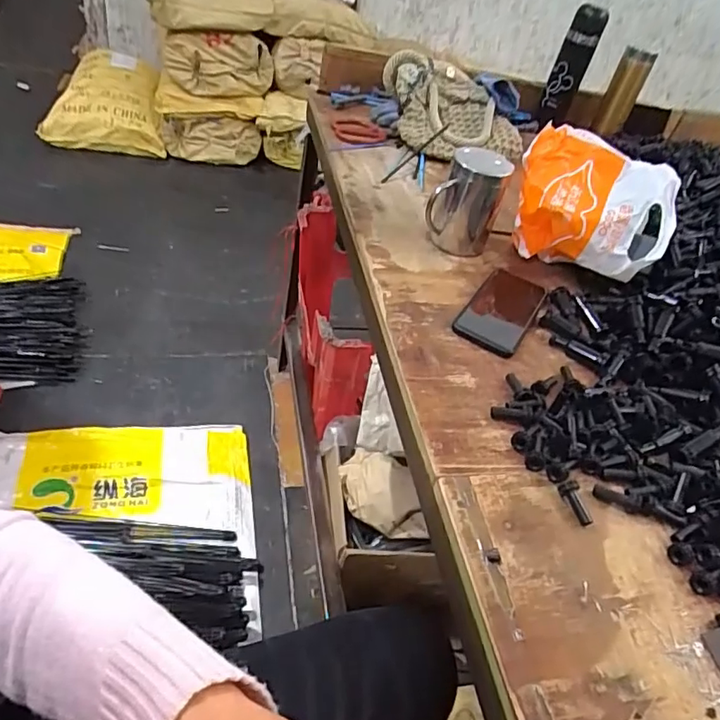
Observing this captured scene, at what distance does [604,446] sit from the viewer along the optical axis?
51.6 centimetres

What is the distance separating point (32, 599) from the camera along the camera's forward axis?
274 mm

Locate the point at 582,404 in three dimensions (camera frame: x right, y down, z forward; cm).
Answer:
(22.5, 4.5, 55.8)

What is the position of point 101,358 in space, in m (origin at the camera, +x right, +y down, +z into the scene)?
(-0.669, -0.003, 1.431)

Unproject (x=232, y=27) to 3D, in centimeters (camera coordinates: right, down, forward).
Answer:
(-45.4, -119.0, 197.3)

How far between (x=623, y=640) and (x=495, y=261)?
483 millimetres

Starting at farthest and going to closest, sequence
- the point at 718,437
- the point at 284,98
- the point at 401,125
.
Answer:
the point at 284,98, the point at 401,125, the point at 718,437

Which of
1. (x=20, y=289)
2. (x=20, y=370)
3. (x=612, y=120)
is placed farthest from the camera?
(x=20, y=289)

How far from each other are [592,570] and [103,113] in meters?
2.228

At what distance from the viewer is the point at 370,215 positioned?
0.772 meters

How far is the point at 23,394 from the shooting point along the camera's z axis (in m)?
1.310

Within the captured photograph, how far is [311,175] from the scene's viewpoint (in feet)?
3.642

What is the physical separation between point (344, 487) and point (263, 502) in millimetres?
306

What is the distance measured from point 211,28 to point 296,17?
0.329m

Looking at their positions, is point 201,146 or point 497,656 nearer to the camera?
point 497,656

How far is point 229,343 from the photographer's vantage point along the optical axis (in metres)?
1.553

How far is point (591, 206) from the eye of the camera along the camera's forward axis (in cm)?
67.9

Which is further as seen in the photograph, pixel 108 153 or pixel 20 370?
pixel 108 153

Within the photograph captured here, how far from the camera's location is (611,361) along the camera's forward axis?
602 mm

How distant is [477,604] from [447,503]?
0.272ft

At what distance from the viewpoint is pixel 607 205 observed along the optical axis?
2.186ft

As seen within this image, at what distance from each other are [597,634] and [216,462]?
1.024 meters

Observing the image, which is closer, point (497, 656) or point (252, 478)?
point (497, 656)
